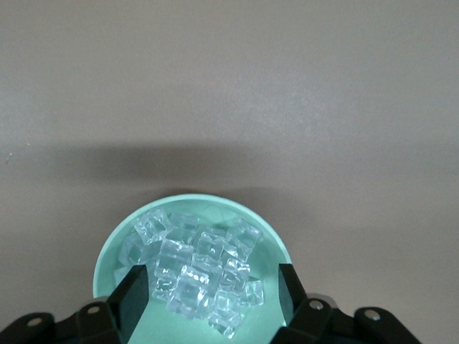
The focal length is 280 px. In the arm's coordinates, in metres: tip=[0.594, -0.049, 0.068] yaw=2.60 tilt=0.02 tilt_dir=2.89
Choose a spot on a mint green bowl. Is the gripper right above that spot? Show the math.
Mint green bowl: at (160, 326)
Going straight down, the gripper lands at: (215, 243)
Offset right in the image ≈ -0.044 m
Offset up in the image ≈ -0.064 m
Image right, in the arm's axes = (cos(yaw), sin(yaw)) = (cos(2.60), sin(2.60)) = (-0.857, 0.516)
Image up, in the arm's axes = (-sin(yaw), cos(yaw)) = (-0.516, -0.857)
Move = offset right * image right + offset up * image up = -0.044 * (-0.857, 0.516) + (-0.064) * (-0.516, -0.857) = (0.071, 0.032) m
Goal = tip + move = (0.594, -0.049) + (0.071, 0.032) = (0.665, -0.017) m
Length of the move = sqrt(0.071^2 + 0.032^2) = 0.078 m
Lined up (within 0.02 m)? 0.078 >= 0.02, so no
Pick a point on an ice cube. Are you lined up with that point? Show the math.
Ice cube: at (237, 270)
Going straight down, the gripper lands at: (215, 243)
Offset right in the image ≈ 0.016 m
Offset up in the image ≈ -0.022 m
Image right, in the arm's axes = (cos(yaw), sin(yaw)) = (cos(2.60), sin(2.60)) = (-0.857, 0.516)
Image up, in the arm's axes = (-sin(yaw), cos(yaw)) = (-0.516, -0.857)
Move = offset right * image right + offset up * image up = 0.016 * (-0.857, 0.516) + (-0.022) * (-0.516, -0.857) = (-0.002, 0.027) m
Goal = tip + move = (0.594, -0.049) + (-0.002, 0.027) = (0.592, -0.022) m
Length of the move = sqrt((-0.002)^2 + 0.027^2) = 0.027 m
Lined up (within 0.02 m)? 0.027 >= 0.02, so no
